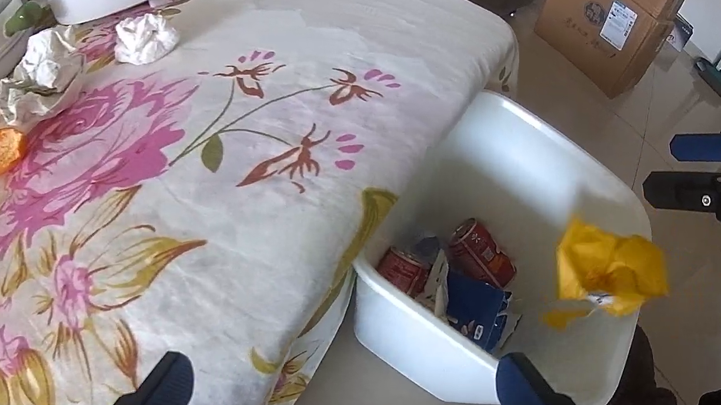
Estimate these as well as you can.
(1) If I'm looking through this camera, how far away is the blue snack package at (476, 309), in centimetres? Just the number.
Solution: 31.6
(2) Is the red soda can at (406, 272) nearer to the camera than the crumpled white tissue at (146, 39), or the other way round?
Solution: crumpled white tissue
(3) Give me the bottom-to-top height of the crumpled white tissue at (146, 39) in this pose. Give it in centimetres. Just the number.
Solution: 3.7
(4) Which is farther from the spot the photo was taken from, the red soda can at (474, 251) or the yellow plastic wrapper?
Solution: red soda can
